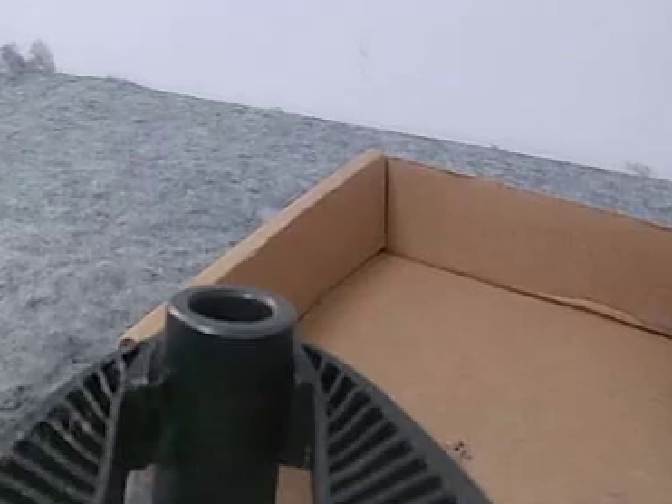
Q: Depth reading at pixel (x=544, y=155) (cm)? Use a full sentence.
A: Pixel (x=544, y=155) lies at roughly 45.0 cm from the camera.
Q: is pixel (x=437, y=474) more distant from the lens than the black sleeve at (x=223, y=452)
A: no
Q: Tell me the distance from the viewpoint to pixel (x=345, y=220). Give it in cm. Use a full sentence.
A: Looking through the camera, pixel (x=345, y=220) is about 30.4 cm away.
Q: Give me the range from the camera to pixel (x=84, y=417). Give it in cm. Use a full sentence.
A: Measured from the camera, pixel (x=84, y=417) is 10.5 cm away.
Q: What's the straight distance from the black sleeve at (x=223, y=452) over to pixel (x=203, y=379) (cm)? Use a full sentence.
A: The actual distance between the black sleeve at (x=223, y=452) and pixel (x=203, y=379) is close to 1.2 cm.
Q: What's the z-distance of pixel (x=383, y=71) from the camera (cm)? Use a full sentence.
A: Seen from the camera, pixel (x=383, y=71) lies at a depth of 45.3 cm.
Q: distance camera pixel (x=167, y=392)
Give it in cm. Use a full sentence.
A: From the lens, pixel (x=167, y=392) is about 11.7 cm away.
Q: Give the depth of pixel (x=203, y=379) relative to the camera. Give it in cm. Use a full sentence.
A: The camera is separated from pixel (x=203, y=379) by 11.3 cm.
